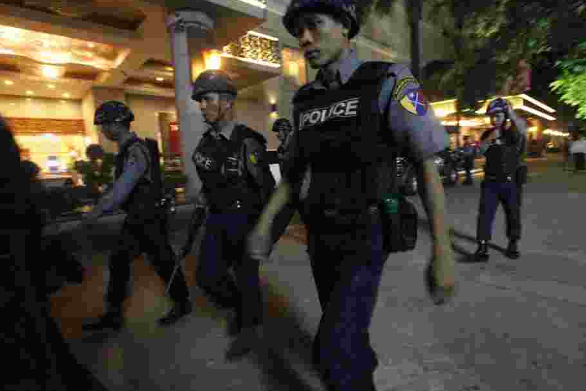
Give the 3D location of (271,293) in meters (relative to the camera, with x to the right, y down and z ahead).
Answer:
(-0.22, 1.03, 3.51)

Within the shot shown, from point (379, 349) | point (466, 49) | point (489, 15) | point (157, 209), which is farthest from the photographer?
point (466, 49)

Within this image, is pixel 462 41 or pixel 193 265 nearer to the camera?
pixel 193 265

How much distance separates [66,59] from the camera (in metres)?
10.9

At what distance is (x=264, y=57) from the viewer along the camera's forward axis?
13720 millimetres

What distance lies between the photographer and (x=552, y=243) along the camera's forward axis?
179 inches

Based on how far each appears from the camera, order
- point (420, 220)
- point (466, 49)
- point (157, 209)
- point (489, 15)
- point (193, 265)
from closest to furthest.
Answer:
point (157, 209) < point (193, 265) < point (420, 220) < point (489, 15) < point (466, 49)

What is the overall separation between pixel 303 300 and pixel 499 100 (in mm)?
3155

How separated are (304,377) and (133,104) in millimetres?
16598

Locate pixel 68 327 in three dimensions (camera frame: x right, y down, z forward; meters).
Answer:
(-2.01, 1.19, 2.98)

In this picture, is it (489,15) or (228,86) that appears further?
(489,15)

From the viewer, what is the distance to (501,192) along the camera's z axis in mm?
4006

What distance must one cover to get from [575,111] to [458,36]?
28.5ft

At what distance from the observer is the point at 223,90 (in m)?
2.43

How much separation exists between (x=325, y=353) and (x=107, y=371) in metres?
1.84

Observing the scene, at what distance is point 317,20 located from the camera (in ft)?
4.55

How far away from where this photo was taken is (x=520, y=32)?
12.3m

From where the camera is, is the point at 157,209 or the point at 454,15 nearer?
the point at 157,209

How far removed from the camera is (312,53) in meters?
1.42

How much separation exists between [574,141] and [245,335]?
59.5 ft

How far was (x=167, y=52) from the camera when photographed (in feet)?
38.1

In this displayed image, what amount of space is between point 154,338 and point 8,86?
48.5 feet

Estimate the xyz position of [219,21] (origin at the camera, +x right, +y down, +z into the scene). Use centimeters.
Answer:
(-217, -517, 995)
